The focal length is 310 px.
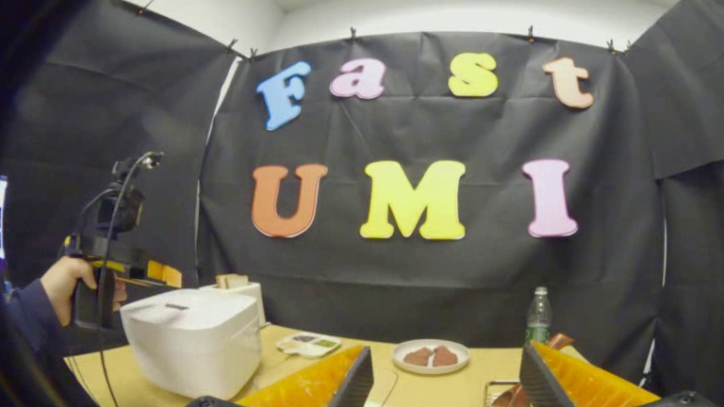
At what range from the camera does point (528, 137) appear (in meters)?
0.951

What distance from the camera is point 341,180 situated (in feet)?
3.623

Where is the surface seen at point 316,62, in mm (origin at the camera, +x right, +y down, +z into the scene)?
(-248, -722, 1249)

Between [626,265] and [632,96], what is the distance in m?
0.823

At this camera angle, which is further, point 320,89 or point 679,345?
point 320,89

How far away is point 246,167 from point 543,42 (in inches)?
56.27

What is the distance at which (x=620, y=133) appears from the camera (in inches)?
32.29

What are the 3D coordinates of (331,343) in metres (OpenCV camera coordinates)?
(-0.109, 0.444, 0.786)

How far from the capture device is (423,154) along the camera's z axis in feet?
3.453

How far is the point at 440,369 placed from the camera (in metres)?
0.569

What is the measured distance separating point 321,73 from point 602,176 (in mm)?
1228

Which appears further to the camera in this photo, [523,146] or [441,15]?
[441,15]

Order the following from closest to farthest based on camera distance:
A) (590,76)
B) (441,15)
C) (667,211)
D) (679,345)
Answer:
1. (679,345)
2. (667,211)
3. (590,76)
4. (441,15)

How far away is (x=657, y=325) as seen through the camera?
59.8 cm

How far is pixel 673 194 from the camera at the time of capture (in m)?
0.632

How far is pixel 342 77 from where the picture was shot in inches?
47.03

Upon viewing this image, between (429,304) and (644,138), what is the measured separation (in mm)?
1110

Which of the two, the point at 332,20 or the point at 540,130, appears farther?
the point at 332,20

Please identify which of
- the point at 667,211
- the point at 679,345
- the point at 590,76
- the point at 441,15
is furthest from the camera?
the point at 441,15

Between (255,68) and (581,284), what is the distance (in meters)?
1.763

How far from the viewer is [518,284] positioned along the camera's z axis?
84.6 centimetres

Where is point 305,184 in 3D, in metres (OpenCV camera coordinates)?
(-0.213, -0.083, 1.130)

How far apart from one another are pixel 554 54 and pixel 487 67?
0.344 metres
